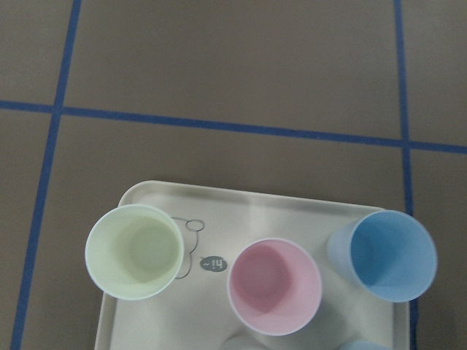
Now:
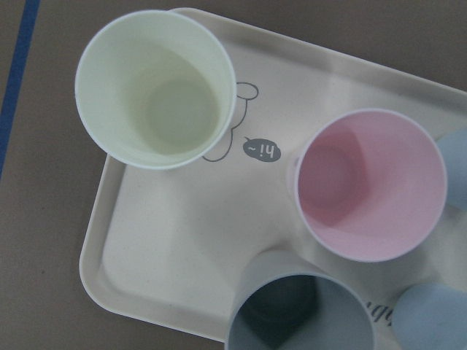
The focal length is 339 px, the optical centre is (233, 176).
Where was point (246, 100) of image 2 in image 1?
[196, 231]
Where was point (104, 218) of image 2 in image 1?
[106, 337]
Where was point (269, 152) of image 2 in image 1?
[219, 264]
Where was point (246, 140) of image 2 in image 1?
[202, 259]
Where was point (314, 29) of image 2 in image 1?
[234, 177]
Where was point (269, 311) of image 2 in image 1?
out of view
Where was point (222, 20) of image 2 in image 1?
[172, 184]
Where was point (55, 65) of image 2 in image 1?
[61, 231]
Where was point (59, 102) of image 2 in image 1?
[65, 256]
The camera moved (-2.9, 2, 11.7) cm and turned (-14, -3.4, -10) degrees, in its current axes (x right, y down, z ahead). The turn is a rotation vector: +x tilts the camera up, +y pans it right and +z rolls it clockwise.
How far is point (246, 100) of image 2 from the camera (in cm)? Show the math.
Match in image 1: (196, 231)
Lens distortion: small
Corrected for the turn = (196, 231) rotated by (14, 3.4, 10) degrees = (215, 143)
Disparity in y = 143 - 100 = 43 px
Pixels from centre = 143 - 176 = -33 px
Depth = (focal length * move down - pixels from centre * move ahead) / disparity = (339 * 2 - (-33) * 11.7) / 43 = (678 - (-386.1)) / 43 = 1064.1 / 43 = 24.7 cm
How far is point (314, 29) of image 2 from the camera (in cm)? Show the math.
Match in image 1: (234, 177)
Lens distortion: small
Corrected for the turn = (234, 177) rotated by (14, 3.4, 10) degrees = (262, 95)
Disparity in y = 95 - 29 = 66 px
Pixels from centre = 95 - 176 = -81 px
Depth = (focal length * move down - pixels from centre * move ahead) / disparity = (339 * 2 - (-81) * 11.7) / 66 = (678 - (-947.7)) / 66 = 1625.7 / 66 = 24.6 cm
